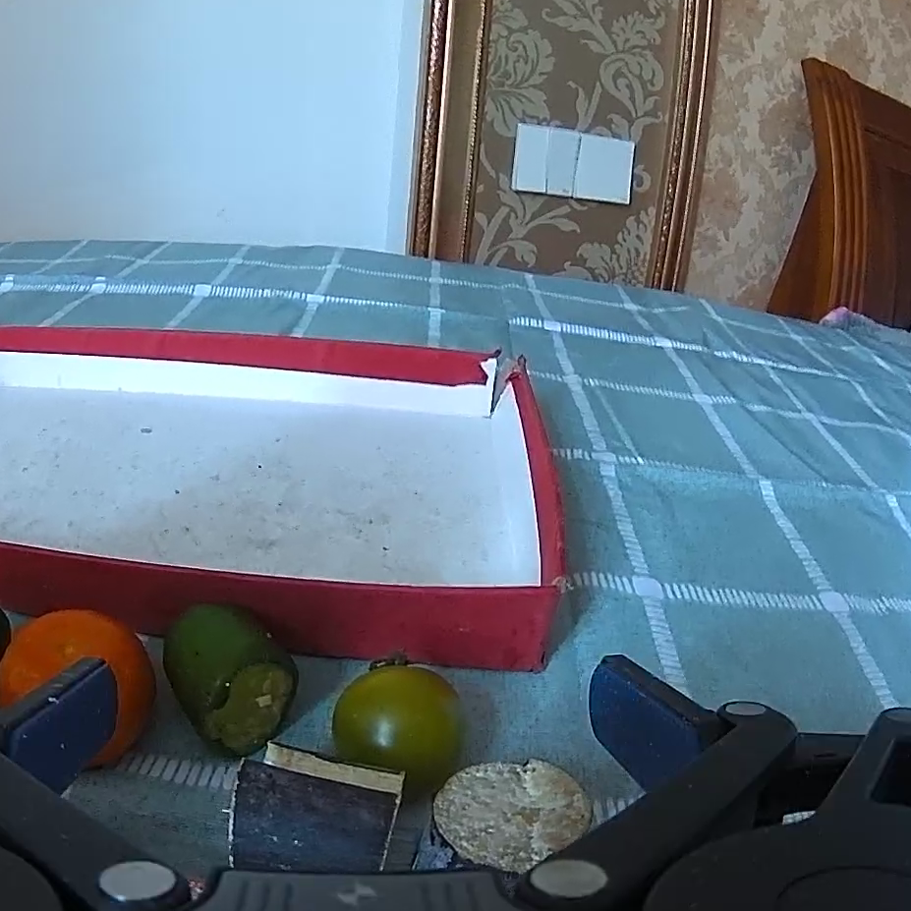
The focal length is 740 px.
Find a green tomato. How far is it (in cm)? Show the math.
Location: (397, 714)
Opposite edges: (341, 693), (462, 750)
Size in pixels = √((462 − 341)² + (750 − 693)²) = 134 px
True size ≈ 3.4 cm
Depth = focal length × true size ÷ size in pixels = 740 × 3.4 ÷ 134 = 18.8 cm
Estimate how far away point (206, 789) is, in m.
0.18
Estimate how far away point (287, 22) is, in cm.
79.2
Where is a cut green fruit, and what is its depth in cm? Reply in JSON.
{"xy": [230, 675], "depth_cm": 18.0}
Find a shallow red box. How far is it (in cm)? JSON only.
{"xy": [166, 592], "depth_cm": 21.1}
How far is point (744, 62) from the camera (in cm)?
85.5
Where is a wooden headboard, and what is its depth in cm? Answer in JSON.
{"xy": [883, 206], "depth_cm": 88.7}
